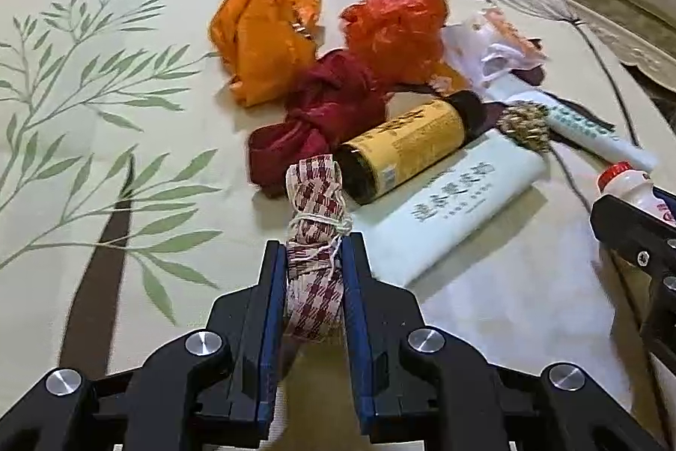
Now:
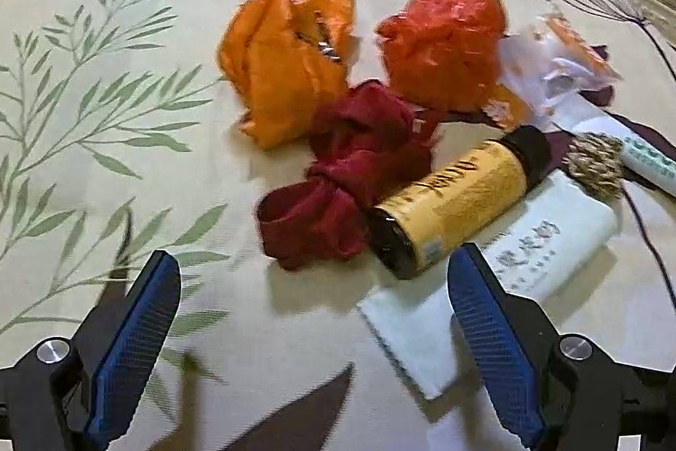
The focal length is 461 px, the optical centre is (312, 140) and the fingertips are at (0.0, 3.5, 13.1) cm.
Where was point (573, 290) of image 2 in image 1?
[511, 217]
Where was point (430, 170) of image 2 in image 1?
[386, 119]
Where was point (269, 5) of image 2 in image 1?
out of view
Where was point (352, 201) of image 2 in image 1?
[324, 141]
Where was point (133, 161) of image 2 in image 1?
[134, 117]
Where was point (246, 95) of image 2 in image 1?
[234, 63]
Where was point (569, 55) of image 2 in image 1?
[504, 42]
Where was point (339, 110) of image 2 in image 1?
[312, 72]
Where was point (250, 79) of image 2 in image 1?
[238, 48]
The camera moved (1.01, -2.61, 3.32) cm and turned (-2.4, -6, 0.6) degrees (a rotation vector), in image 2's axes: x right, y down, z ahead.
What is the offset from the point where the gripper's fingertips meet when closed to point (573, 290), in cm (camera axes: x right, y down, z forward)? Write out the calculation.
Match in image 1: (511, 217)
Lens distortion: too large to triangulate
Estimated depth ≈ 13.0 cm
Right of the camera ≈ 8.7 cm
Down from the camera ≈ 5.0 cm
From the fingertips = (right, down, depth) - fingertips = (8.7, 5.0, 13.0) - (0.0, 3.5, 13.1) = (8.7, 1.5, -0.1) cm
Would the fingertips close on that exact spot? no
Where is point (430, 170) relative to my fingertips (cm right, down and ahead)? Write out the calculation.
Match in image 1: (386, 119)
Lens distortion: small
With the camera's turn undone = (386, 119) rotated by (2.4, 6, -0.6) degrees = (437, 98)
Parallax in y = 98 - 170 = -72 px
Pixels from centre = 98 - 140 = -42 px
Depth = (focal length * move down - pixels from centre * move ahead) / parallax = (461 * (-2.61) - (-42) * 3.32) / (-72) = (-1203.21 - (-139.44)) / (-72) = -1063.77 / (-72) = 14.8 cm
Right of the camera = (x - centre x) * depth / focal length = (430 - 312) * 14.8 / 461 = 3.8 cm
Down from the camera = (y - centre y) * depth / focal length = (170 - 140) * 14.8 / 461 = 1.0 cm
From the fingertips = (right, down, depth) - fingertips = (3.8, 1.0, 14.8) - (0.0, 3.5, 13.1) = (3.8, -2.5, 1.7) cm
Would the fingertips close on that exact spot? no
